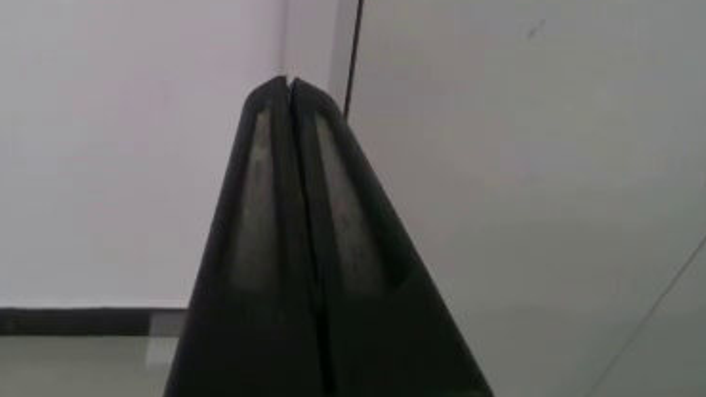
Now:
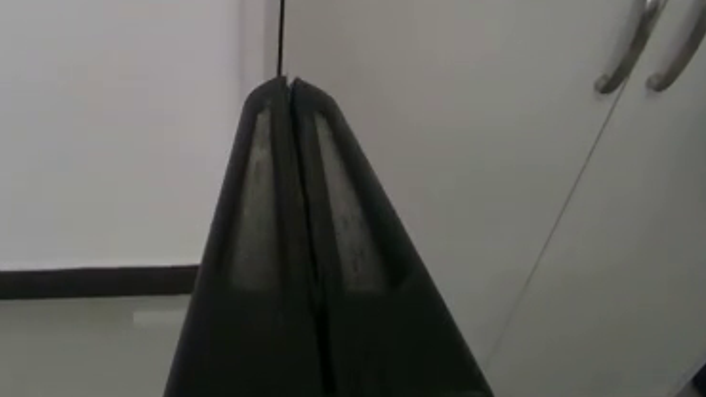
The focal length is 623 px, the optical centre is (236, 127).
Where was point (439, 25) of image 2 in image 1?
[535, 116]
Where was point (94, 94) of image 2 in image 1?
[119, 136]
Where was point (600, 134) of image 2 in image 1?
out of view
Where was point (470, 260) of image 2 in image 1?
[539, 356]
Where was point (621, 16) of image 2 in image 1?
out of view
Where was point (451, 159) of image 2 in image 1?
[531, 256]
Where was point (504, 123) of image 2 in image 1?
[599, 220]
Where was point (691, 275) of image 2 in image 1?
out of view
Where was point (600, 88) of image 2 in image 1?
out of view
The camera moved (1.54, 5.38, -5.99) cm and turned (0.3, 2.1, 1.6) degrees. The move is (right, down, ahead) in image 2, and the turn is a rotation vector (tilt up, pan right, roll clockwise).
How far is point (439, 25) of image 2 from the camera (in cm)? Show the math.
Same point in image 1: (535, 116)
Lens distortion: small
Without the rotation = (535, 116) rotated by (-0.3, -2.1, -1.6) degrees = (507, 112)
Disparity in y = 112 - 25 = 87 px
Pixels from centre = 112 - 127 = -15 px
Depth = (focal length · move down - pixels from centre · move ahead) / disparity = (623 · 5.38 - (-15) · (-5.99)) / 87 = (3351.74 - 89.85) / 87 = 3261.89 / 87 = 37.5 cm
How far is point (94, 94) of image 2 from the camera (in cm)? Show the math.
Same point in image 1: (119, 136)
Lens distortion: small
Without the rotation = (119, 136) rotated by (-0.3, -2.1, -1.6) degrees = (96, 143)
Disparity in y = 143 - 94 = 49 px
Pixels from centre = 143 - 127 = 16 px
Depth = (focal length · move down - pixels from centre · move ahead) / disparity = (623 · 5.38 - 16 · (-5.99)) / 49 = (3351.74 - (-95.84)) / 49 = 3447.58 / 49 = 70.4 cm
